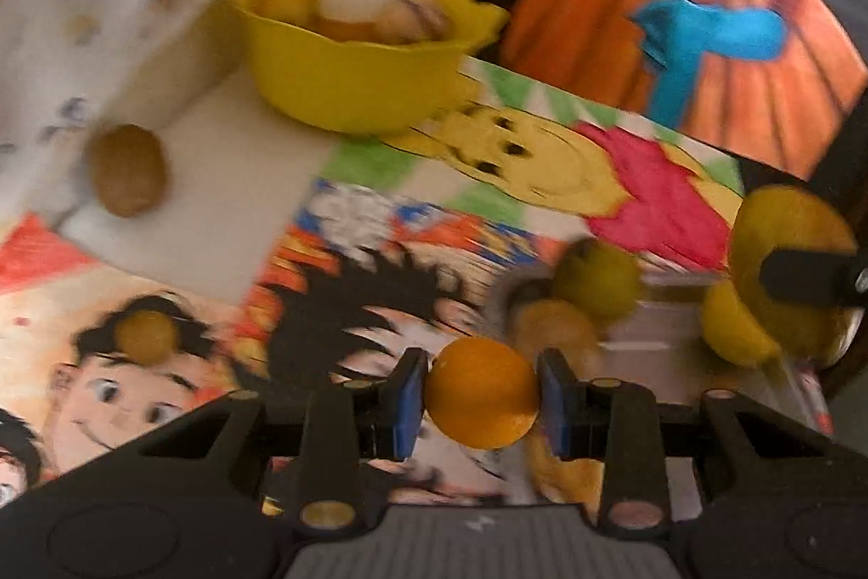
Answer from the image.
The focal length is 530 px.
Query: Before I do anything, I need to know how wide the small round orange seen at (483,390) is.
Result: 3.2 cm
Query: So how far is the brown fruit seen at (129,169) from the small round orange seen at (483,390)?
Result: 25.7 cm
Query: What's the z-distance of the brown fruit seen at (129,169) from the camera?
Result: 25.9 cm
Query: Of the two, the yellow bowl and the small round orange seen at (483,390), which one is farther back?
Result: the yellow bowl
